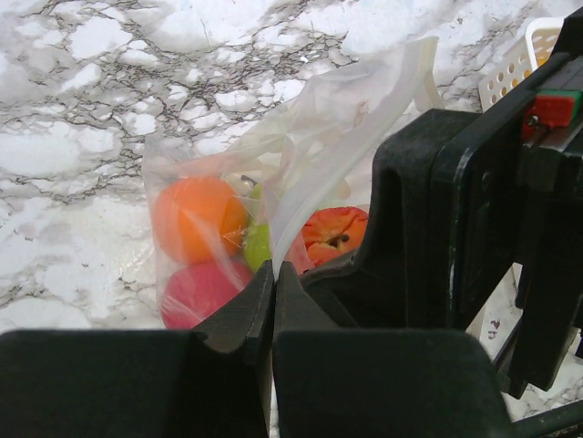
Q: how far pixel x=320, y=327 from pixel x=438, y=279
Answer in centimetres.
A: 2.7 cm.
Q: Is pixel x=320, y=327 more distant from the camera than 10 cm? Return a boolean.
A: False
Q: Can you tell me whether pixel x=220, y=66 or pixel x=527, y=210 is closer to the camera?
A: Pixel x=527, y=210.
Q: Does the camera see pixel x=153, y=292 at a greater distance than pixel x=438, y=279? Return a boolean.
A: True
